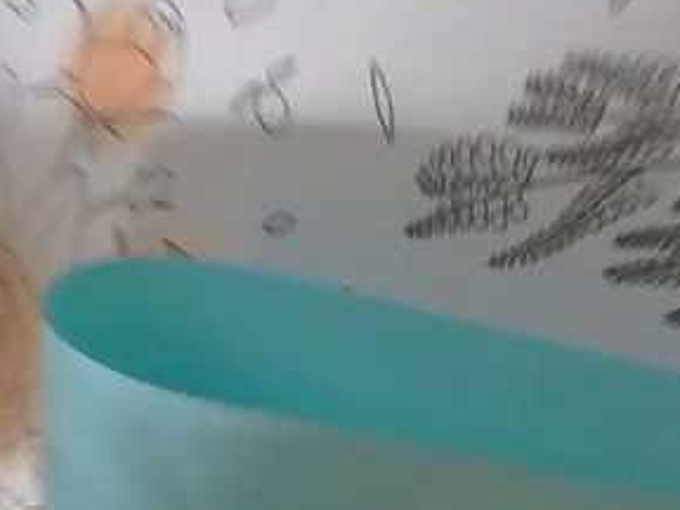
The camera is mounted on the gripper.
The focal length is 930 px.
please estimate depth for pixel (629, 230)
Its depth is about 94 mm.

How much distance separates the camera from pixel (409, 265)?
Approximately 106 mm.

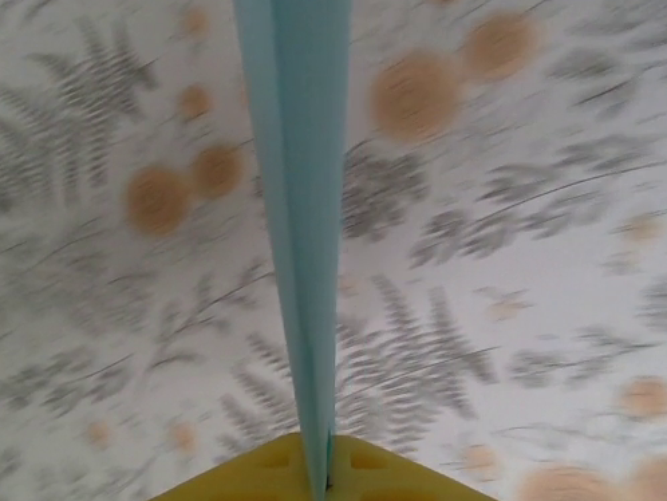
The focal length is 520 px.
please estimate depth for pixel (658, 294)
Its depth is about 216 mm.

How much distance separates the camera from pixel (228, 111)?
Approximately 273 mm.

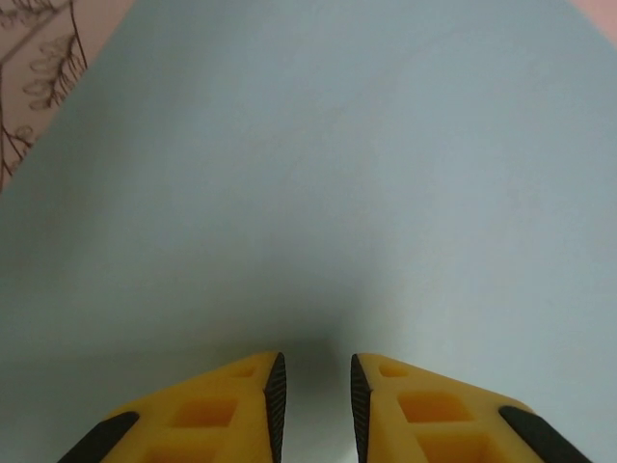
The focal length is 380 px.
please estimate depth for pixel (588, 31)
Its depth is about 102 mm.

How much distance separates the camera from pixel (275, 60)?
Approximately 90 mm.

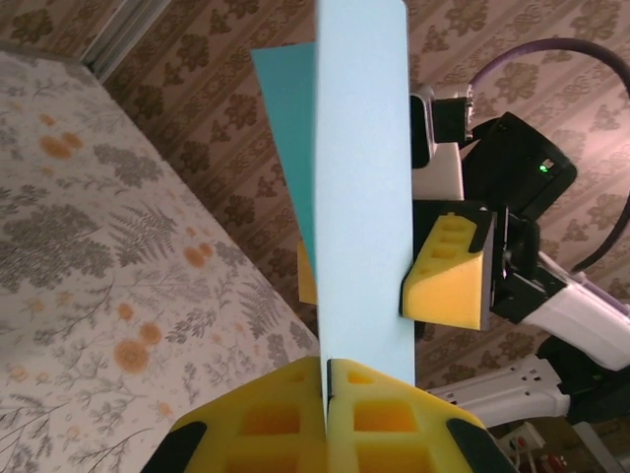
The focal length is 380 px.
please estimate depth for pixel (527, 136)
Its depth is about 249 mm.

How much distance separates the camera from pixel (150, 91)?
Approximately 760 mm.

